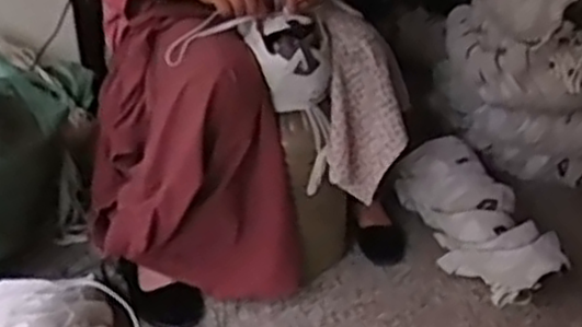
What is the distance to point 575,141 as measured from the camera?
1647mm

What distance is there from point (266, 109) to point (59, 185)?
0.487m

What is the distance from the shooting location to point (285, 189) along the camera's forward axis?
1363 millimetres

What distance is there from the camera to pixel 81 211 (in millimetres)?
1614

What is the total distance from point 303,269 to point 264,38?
400mm

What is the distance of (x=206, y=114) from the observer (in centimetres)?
128.0

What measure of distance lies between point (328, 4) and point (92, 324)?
24.94 inches

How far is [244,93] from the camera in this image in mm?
1285

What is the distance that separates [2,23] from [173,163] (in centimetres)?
69.3

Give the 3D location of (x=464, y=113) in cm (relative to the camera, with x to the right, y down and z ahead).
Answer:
(37.6, -11.1, 174.9)

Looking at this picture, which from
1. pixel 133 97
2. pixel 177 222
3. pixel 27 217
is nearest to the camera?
pixel 177 222

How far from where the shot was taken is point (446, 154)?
154.2 centimetres

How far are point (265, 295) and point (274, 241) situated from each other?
101 millimetres

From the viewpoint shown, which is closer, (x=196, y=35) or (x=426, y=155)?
(x=196, y=35)

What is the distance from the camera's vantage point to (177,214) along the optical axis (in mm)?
1299

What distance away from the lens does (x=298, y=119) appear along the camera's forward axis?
4.447ft

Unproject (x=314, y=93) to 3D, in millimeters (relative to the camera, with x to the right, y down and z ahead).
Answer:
(40, -110, 1320)

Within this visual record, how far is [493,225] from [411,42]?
922 mm

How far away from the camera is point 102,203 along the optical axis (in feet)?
4.743

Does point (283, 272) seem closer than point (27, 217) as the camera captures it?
Yes

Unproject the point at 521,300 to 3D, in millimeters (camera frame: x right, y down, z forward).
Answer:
(404, 241, 1384)

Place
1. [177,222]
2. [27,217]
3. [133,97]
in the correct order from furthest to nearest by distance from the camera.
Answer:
1. [27,217]
2. [133,97]
3. [177,222]

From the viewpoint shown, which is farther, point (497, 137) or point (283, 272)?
point (497, 137)
